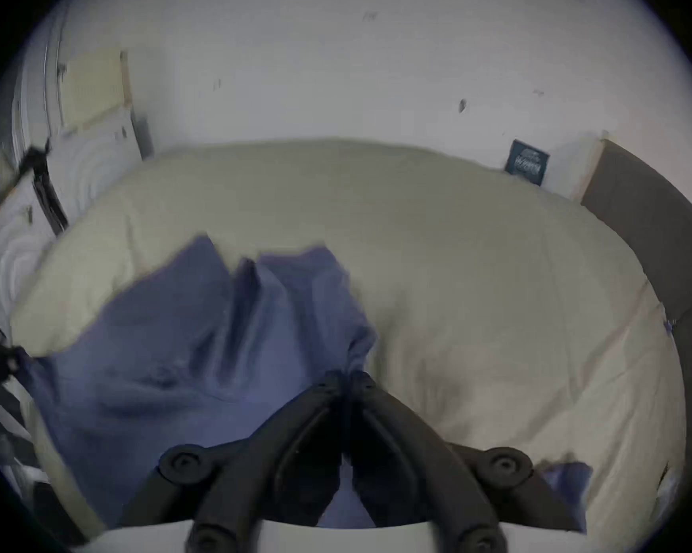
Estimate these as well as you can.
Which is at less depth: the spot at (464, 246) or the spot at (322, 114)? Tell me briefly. Pretty sure it's the spot at (464, 246).
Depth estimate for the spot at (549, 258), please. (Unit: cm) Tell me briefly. It's roughly 27.8 cm from the lens.
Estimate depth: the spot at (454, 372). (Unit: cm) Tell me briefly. 17.4 cm from the camera.
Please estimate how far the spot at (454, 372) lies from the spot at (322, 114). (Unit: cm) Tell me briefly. About 87.6 cm.
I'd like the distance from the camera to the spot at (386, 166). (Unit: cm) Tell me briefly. It's 50.4 cm away.
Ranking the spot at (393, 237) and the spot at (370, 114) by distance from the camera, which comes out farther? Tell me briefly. The spot at (370, 114).
